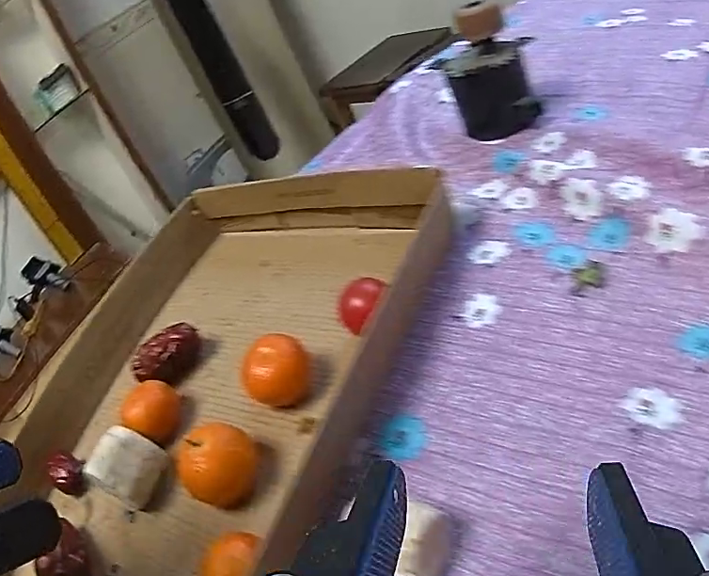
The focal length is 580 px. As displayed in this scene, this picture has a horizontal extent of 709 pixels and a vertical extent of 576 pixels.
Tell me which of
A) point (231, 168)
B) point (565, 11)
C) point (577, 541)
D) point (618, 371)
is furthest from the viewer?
point (231, 168)

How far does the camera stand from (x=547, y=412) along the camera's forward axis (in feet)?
0.690

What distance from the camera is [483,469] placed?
0.206m

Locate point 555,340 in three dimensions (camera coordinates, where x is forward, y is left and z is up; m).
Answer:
(0.235, -0.085, -0.022)

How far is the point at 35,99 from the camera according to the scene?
1.720 metres

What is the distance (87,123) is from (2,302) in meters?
0.685

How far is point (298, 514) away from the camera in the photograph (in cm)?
19.9

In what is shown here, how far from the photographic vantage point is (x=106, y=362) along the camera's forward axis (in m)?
0.352

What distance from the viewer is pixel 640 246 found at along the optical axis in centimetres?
24.9

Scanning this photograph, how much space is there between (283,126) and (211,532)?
186.9 cm

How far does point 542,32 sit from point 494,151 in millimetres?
244

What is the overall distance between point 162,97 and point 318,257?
1.941 meters

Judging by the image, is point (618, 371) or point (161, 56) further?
point (161, 56)

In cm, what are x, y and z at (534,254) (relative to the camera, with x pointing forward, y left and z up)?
(28.0, -8.9, 1.7)

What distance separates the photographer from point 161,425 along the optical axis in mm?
279

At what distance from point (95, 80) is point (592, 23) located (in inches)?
68.96

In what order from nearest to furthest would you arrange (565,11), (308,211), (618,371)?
(618,371) → (308,211) → (565,11)

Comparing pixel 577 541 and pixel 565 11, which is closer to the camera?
pixel 577 541

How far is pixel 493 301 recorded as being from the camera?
0.269 metres

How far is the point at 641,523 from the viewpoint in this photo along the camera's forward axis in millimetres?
85

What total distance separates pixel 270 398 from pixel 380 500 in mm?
165

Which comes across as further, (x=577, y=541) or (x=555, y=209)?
(x=555, y=209)

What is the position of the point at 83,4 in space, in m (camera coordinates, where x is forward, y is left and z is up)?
(1.706, 1.006, 0.979)
